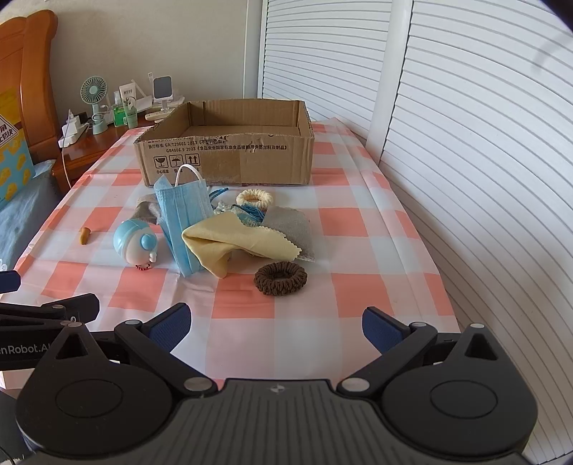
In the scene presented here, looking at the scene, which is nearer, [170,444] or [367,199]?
[170,444]

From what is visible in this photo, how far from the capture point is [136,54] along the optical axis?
74.5 cm

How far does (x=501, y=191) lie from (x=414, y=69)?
0.257 m

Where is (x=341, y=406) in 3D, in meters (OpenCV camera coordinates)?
(0.014, 0.035, 0.049)

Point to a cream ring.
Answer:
[254,198]

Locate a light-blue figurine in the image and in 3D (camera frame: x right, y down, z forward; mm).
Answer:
(134, 241), at (-141, -4, 237)

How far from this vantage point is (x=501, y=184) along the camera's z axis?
0.280m

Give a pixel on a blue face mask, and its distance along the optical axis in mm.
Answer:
(182, 214), 229 mm

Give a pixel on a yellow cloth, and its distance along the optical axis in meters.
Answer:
(229,239), 0.239 meters

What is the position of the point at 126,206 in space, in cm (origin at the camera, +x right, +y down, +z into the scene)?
(-21.9, -5.6, 34.2)

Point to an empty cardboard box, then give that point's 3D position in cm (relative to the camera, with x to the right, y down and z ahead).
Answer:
(229, 150), at (-6.5, -12.7, 33.7)

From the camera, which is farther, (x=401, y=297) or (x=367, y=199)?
(x=367, y=199)

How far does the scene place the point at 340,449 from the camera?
3.7cm

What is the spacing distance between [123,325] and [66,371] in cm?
3.4

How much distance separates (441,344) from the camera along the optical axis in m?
0.076

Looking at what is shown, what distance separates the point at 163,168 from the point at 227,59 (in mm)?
897

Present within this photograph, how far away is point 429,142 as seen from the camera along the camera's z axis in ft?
1.264

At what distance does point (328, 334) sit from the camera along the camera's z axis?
21.6 cm

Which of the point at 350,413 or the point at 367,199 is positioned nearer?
the point at 350,413

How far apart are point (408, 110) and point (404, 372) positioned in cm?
48.6

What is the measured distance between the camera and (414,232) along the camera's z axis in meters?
0.323

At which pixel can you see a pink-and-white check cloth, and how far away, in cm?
[358, 297], 24.5 cm

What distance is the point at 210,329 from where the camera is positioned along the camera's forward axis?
0.711 feet
